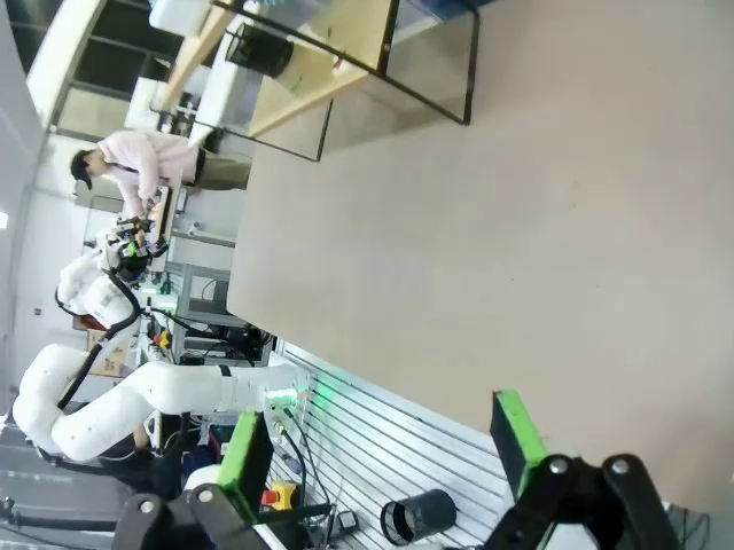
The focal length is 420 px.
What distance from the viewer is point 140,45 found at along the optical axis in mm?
3987

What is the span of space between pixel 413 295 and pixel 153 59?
5.377 meters

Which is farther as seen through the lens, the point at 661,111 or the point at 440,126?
the point at 440,126

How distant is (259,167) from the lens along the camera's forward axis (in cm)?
110.0

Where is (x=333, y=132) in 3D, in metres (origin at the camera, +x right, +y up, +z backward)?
(-0.071, 0.307, -0.800)

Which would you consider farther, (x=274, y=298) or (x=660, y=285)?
(x=274, y=298)

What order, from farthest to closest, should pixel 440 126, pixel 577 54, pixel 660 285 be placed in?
pixel 440 126, pixel 577 54, pixel 660 285

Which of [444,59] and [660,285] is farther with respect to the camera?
[444,59]

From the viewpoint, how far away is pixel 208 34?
1.200 feet

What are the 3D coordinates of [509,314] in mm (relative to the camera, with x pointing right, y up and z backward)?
(156, -34, -436)

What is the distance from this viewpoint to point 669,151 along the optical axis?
11.91 inches

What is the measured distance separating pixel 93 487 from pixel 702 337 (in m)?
4.789

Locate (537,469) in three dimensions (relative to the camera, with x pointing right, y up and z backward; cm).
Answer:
(4.5, -4.9, -9.5)

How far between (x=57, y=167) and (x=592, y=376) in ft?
19.695

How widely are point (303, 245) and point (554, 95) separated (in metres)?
0.563

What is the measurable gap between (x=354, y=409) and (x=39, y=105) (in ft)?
17.192

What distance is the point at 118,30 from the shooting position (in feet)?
12.318

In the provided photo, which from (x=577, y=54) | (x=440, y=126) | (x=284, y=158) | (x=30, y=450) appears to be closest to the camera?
(x=577, y=54)

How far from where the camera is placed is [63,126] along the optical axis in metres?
4.008

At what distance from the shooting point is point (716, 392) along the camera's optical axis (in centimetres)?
24.8

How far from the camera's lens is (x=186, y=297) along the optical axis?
2.193 meters

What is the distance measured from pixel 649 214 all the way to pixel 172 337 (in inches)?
90.25

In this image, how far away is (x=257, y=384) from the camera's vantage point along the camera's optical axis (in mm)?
978
